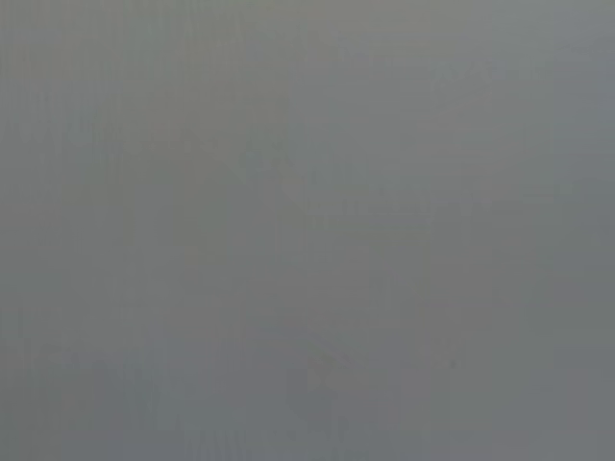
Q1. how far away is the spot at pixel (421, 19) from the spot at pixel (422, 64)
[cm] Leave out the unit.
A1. 1.0

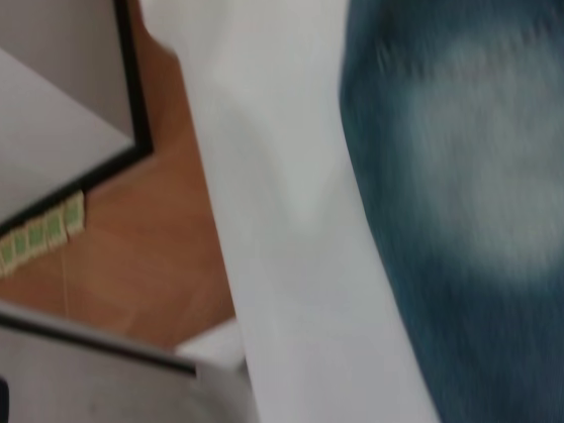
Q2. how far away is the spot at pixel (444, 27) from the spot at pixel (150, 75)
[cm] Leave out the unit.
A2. 141.0

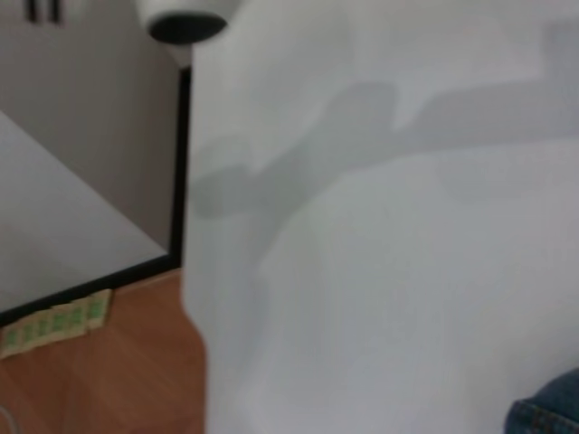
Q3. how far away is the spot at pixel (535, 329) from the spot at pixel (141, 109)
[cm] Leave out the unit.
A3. 137.9

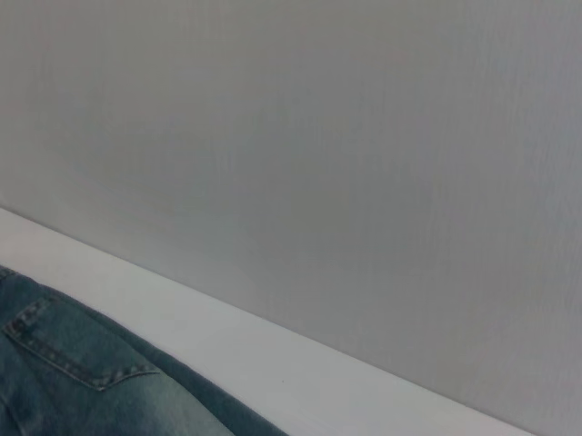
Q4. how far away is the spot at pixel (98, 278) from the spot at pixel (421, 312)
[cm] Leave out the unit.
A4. 29.1

